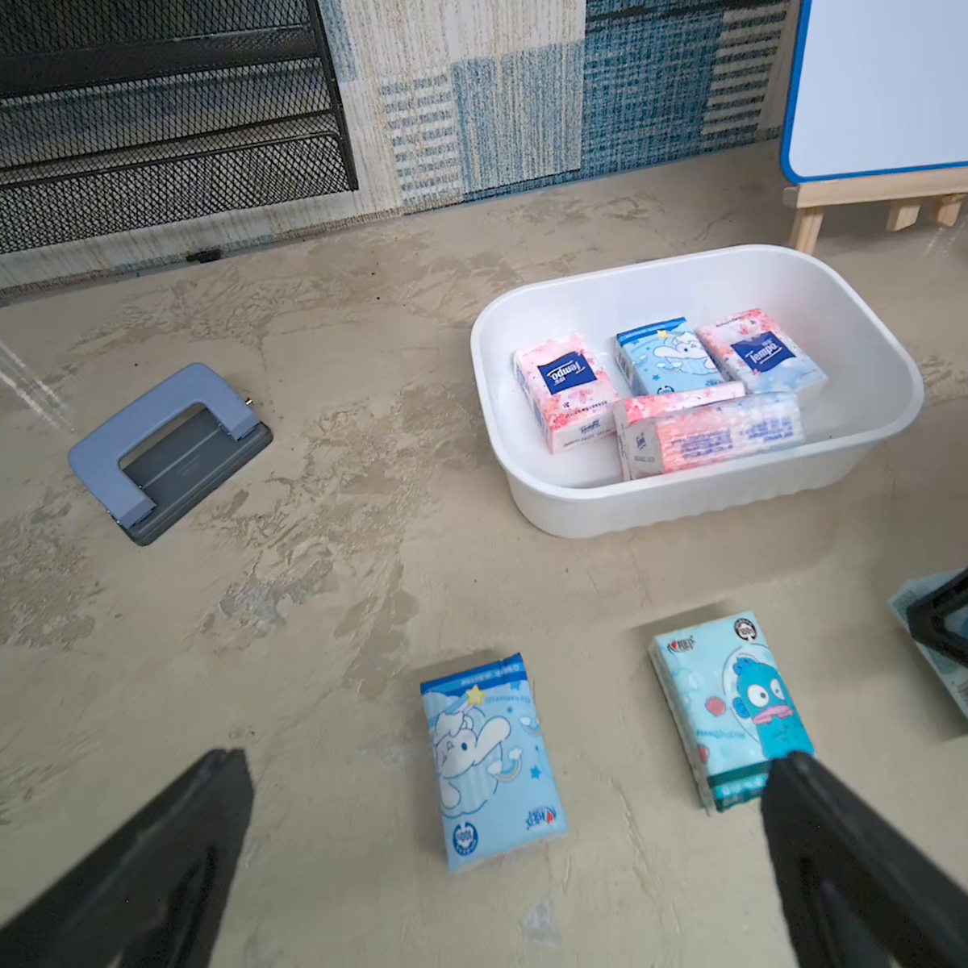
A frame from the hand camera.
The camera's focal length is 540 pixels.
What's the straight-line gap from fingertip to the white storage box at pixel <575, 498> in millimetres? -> 175 mm.
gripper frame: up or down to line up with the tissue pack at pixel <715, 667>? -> Down.
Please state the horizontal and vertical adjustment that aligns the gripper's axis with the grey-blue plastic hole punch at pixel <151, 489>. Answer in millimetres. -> 230 mm left, then 81 mm down.
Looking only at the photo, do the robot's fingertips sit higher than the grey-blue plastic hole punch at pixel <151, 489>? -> No.
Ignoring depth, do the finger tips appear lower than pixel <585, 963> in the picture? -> No.
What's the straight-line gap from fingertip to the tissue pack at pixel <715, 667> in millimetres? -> 188 mm.
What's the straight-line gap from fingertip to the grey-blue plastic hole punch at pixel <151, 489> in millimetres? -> 345 mm.
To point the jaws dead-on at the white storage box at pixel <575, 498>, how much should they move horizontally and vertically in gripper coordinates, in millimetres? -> 31 mm right, then 43 mm down.
